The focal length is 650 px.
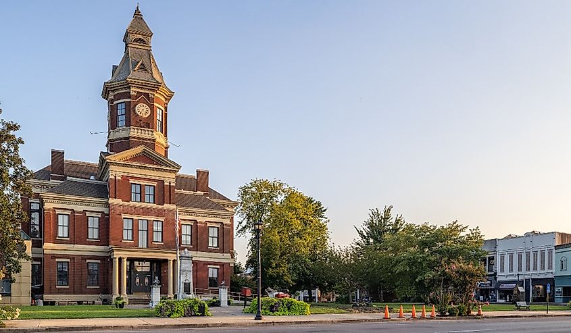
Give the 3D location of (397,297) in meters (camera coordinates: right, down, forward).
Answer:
(9.61, 11.24, 55.81)

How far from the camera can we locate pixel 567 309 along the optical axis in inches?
1844

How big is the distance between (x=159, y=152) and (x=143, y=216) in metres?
5.95

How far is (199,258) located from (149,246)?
5.79 meters

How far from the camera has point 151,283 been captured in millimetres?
54156

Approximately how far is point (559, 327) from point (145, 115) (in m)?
39.5

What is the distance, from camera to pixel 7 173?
90.5 feet

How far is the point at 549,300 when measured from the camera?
6850 centimetres

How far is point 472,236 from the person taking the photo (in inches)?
1930

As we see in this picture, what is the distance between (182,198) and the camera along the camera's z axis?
5869cm

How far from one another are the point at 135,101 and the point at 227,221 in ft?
44.3

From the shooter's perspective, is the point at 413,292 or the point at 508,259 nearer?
the point at 413,292

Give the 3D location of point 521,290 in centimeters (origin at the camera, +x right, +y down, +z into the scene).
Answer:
(1652, 866, 4562)

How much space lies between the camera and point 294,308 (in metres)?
33.2

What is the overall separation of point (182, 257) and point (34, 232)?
554 inches

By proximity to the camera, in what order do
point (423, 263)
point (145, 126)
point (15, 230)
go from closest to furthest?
point (15, 230) → point (423, 263) → point (145, 126)

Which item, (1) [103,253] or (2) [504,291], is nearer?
(1) [103,253]

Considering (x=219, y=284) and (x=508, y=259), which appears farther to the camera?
(x=508, y=259)

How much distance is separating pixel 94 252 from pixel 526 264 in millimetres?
47125

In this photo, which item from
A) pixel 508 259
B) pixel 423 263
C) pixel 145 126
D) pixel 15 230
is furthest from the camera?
pixel 508 259

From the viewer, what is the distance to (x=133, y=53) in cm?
5791

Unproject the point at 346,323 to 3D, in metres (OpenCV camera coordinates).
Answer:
(2.74, 7.02, 29.02)

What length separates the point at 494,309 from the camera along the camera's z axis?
43750mm
